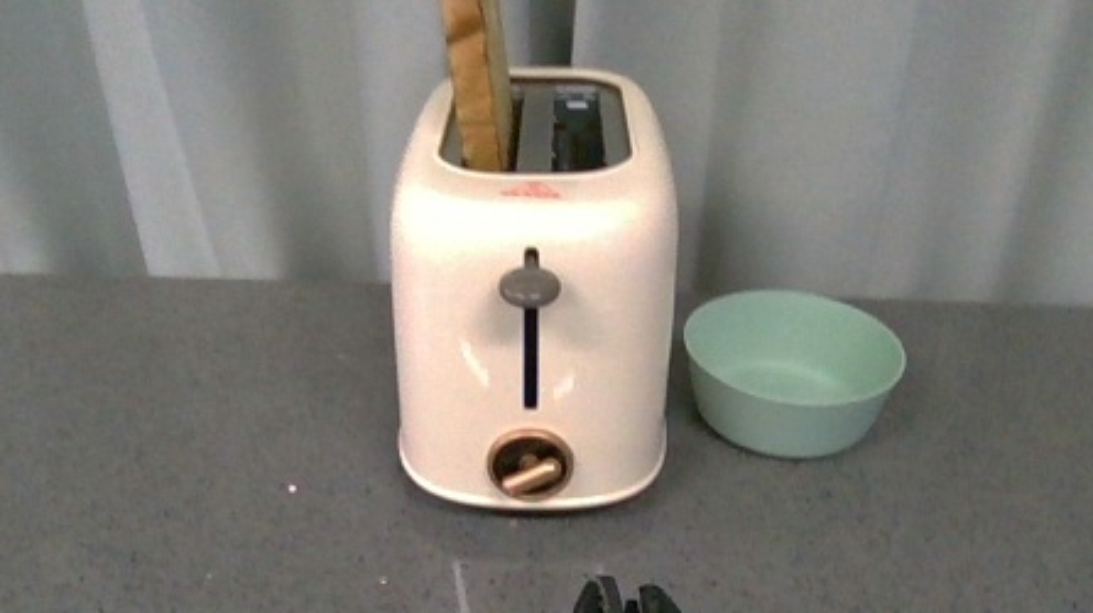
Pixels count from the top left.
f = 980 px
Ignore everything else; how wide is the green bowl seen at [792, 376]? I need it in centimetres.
approximately 11.4 centimetres
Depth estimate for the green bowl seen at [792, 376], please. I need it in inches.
approximately 23.4 inches
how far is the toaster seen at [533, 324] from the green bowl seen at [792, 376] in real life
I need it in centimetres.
approximately 24.5 centimetres
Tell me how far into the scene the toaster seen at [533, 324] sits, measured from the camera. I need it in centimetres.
approximately 41.0 centimetres
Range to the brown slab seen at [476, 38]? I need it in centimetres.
approximately 42.9 centimetres
